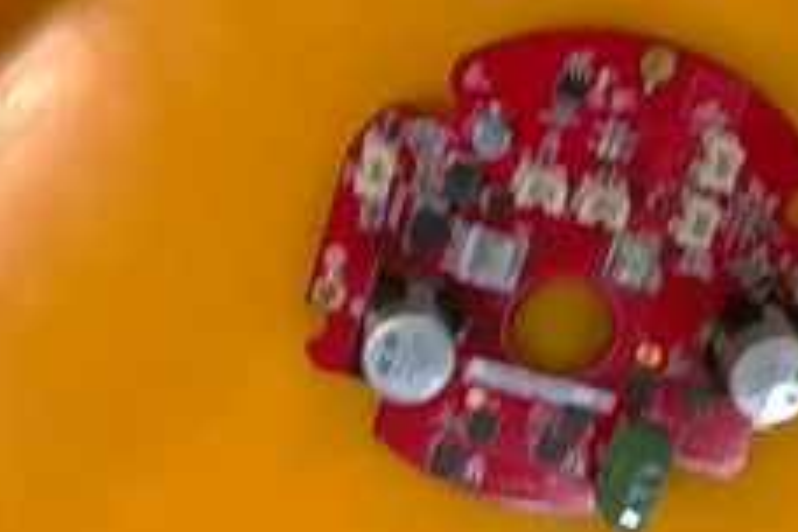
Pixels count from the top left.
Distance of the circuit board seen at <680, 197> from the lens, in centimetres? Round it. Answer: 24
